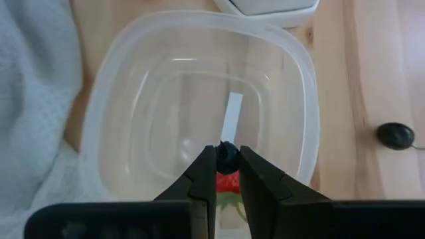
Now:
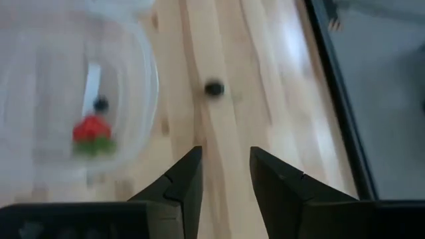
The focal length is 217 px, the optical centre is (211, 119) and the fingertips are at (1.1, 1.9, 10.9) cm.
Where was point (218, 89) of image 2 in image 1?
[400, 134]
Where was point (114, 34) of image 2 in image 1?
[259, 54]
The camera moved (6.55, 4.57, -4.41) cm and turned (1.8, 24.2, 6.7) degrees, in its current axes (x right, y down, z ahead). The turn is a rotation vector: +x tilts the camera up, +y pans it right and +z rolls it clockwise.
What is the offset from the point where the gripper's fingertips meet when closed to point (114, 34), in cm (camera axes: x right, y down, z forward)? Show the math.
Match in image 1: (259, 54)
Lens distortion: small
Corrected for the turn = (259, 54) rotated by (-1.8, -24.2, -6.7) degrees = (159, 61)
Disparity in x = 159 - 114 = 45 px
Pixels from centre = 159 - 211 = -52 px
Depth = (focal length × move right - pixels from centre × move ahead) / disparity = (217 × 6.55 - (-52) × (-4.41)) / 45 = (1421.35 - 229.32) / 45 = 1192.03 / 45 = 26.5 cm
Right of the camera ≈ -11.9 cm
Down from the camera ≈ -10.5 cm
Offset = (right, down, depth) - fingertips = (-11.9, -10.5, 26.5) - (1.1, 1.9, 10.9) = (-13.0, -12.4, 15.6) cm
Between the fingers? no
